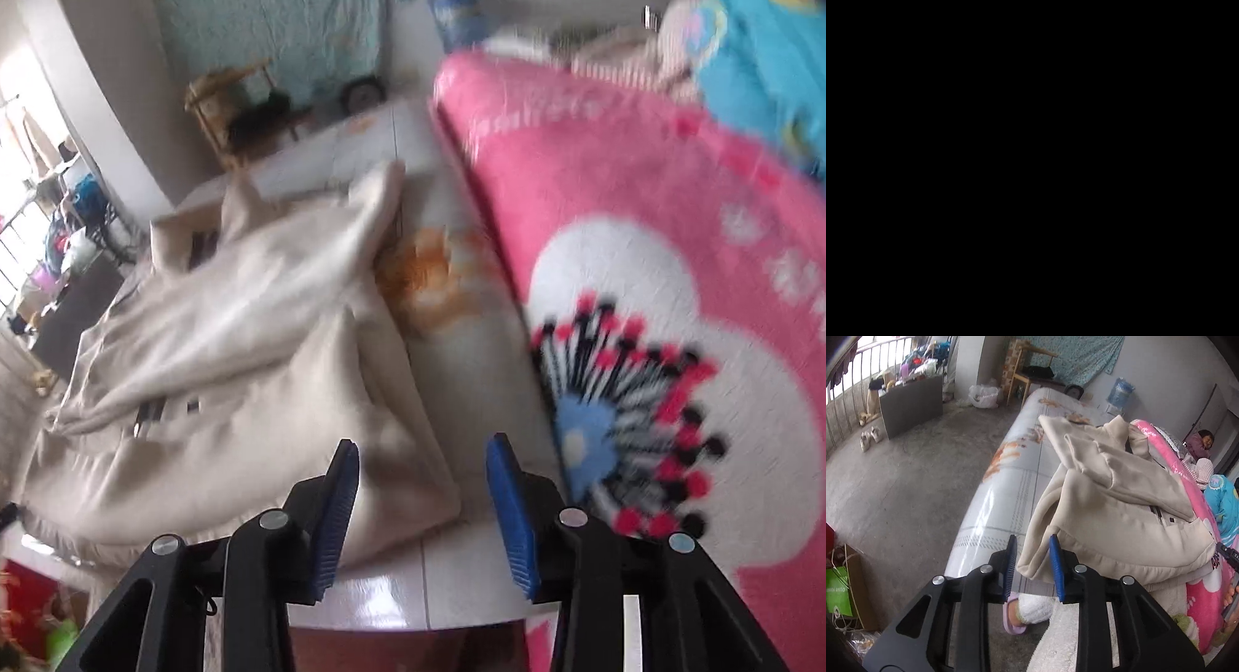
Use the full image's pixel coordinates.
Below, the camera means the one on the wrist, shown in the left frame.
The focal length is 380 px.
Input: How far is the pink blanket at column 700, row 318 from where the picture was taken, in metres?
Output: 0.137 metres
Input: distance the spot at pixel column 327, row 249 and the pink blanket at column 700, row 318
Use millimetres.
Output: 255 millimetres
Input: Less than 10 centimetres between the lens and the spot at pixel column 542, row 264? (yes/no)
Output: no
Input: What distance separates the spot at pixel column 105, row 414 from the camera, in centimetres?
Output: 26.3 centimetres
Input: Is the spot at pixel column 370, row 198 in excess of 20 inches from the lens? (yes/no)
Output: no
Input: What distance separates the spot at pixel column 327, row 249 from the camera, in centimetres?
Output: 28.6 centimetres
